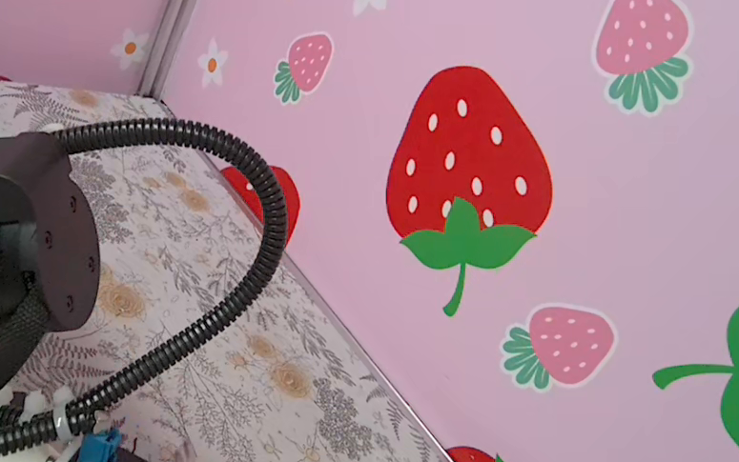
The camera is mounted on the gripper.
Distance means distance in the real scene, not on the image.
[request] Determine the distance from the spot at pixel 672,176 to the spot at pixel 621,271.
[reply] about 7.9 cm
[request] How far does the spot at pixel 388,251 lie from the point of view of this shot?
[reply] about 71.9 cm
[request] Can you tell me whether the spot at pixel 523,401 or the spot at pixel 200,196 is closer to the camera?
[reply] the spot at pixel 523,401
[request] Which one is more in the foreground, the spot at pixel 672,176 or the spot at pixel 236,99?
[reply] the spot at pixel 672,176
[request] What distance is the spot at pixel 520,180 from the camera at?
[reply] about 64.0 cm
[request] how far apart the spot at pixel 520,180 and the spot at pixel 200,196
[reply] about 36.0 cm
